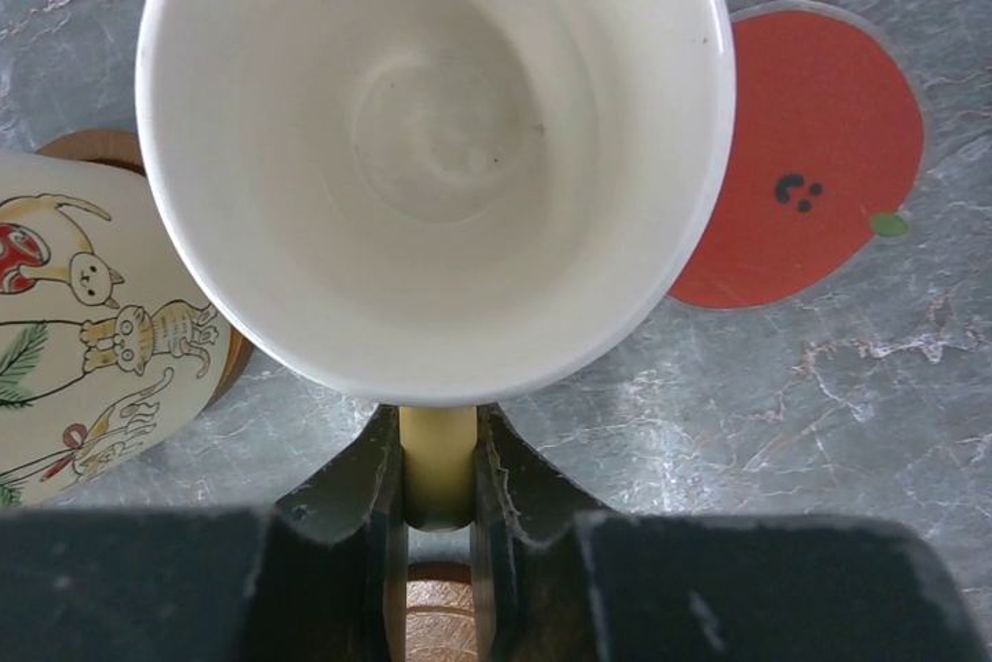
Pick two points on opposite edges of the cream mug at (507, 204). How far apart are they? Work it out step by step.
True size ≈ 7.6 cm
Edges: (159, 204), (713, 204)
Size in pixels = 713 − 159 = 554 px
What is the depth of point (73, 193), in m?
0.156
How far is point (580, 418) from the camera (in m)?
0.194
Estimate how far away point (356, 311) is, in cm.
9.8
